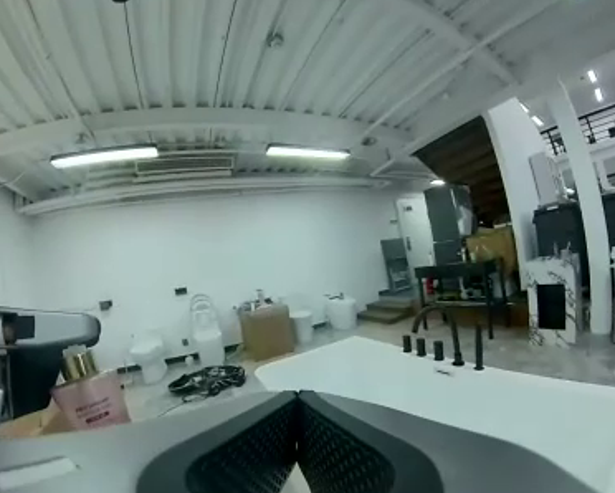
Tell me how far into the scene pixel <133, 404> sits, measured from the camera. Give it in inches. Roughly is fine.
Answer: 73 in
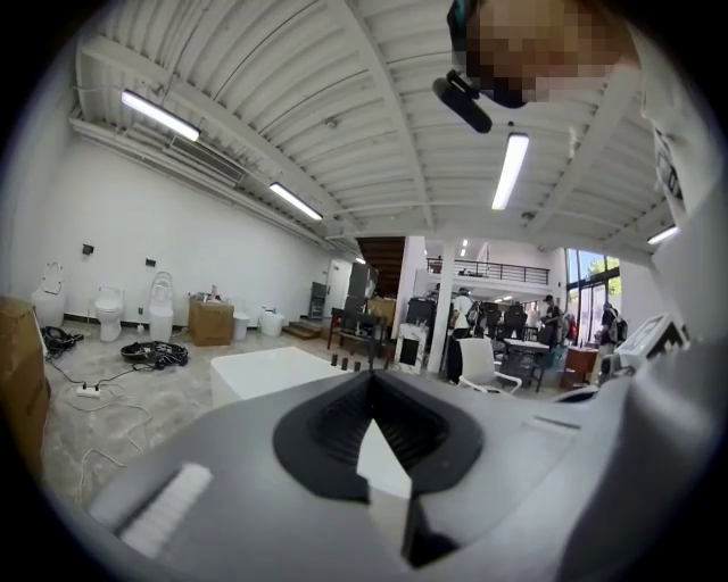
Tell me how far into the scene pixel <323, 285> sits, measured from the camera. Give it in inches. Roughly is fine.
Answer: 199 in
